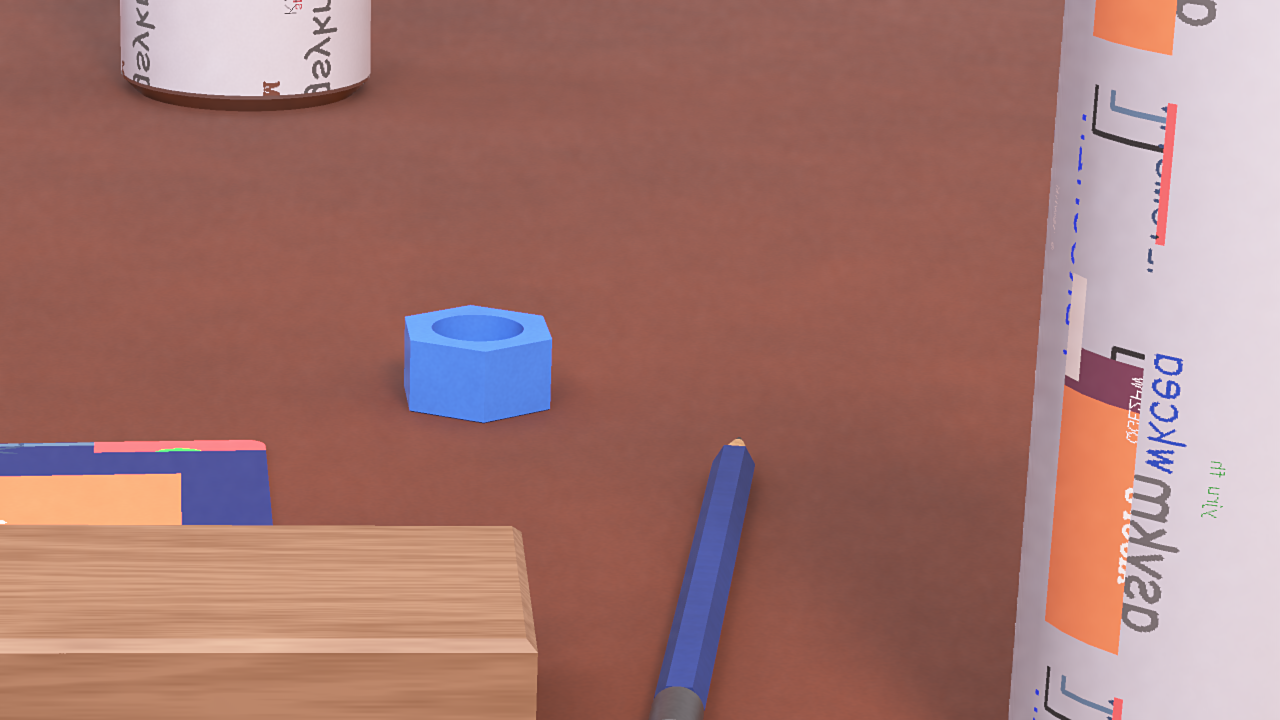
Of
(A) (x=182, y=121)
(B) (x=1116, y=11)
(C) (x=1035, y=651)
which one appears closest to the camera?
(B) (x=1116, y=11)

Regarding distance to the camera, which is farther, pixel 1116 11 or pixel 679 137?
pixel 679 137

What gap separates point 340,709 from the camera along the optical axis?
0.380 meters

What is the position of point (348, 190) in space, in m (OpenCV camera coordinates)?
(-0.068, -0.040, 0.692)

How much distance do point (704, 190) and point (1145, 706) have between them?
353mm

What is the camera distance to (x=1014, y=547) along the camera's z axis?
18.97 inches

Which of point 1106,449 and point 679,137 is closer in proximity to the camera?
point 1106,449

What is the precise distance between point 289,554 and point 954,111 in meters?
0.425

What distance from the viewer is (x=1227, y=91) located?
340 mm

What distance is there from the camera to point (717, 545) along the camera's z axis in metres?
0.459

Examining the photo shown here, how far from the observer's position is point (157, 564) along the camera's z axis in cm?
40.1

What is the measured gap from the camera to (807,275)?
2.085ft

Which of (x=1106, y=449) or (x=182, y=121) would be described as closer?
(x=1106, y=449)

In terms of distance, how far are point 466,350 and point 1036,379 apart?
172 mm

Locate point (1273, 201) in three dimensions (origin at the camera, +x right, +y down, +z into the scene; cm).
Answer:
(7.3, -1.8, 34.2)

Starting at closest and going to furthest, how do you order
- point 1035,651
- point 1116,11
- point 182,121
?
point 1116,11 < point 1035,651 < point 182,121

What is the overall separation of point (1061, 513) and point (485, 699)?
7.7cm

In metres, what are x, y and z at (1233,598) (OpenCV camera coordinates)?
(0.071, 0.029, 0.357)

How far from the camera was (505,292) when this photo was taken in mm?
614

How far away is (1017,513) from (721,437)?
0.060 meters

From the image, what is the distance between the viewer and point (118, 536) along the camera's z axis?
410 millimetres

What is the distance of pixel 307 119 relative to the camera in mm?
762

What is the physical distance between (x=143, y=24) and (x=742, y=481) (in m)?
0.330
